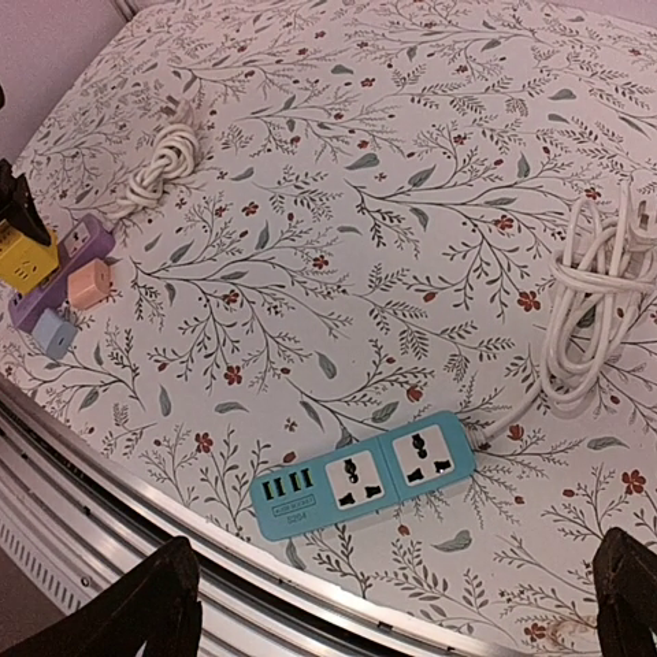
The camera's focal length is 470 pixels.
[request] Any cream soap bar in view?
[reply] No
[request] What lateral correction lines the TCP up with the plug @ column 649, row 219?
[reply] Right 19.9 centimetres
[request] How far is it, along the gripper's heading, from the fingertips to the teal power strip @ column 366, row 475?
[reply] 17.1 centimetres
